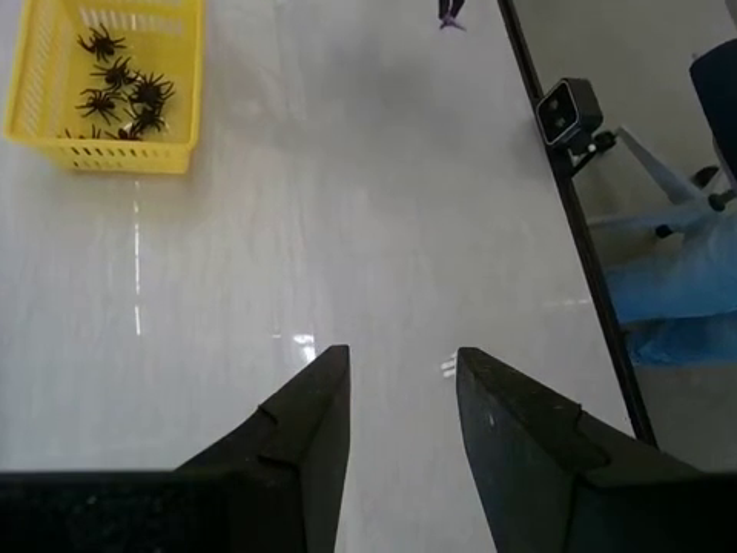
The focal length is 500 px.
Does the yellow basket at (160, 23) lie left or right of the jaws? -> Left
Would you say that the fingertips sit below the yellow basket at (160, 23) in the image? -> Yes
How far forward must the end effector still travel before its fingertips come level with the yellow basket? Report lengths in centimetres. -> 33.9 cm
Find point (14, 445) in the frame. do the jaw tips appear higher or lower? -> Higher
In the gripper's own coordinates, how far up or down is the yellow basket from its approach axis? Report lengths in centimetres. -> Up: 11.4 cm
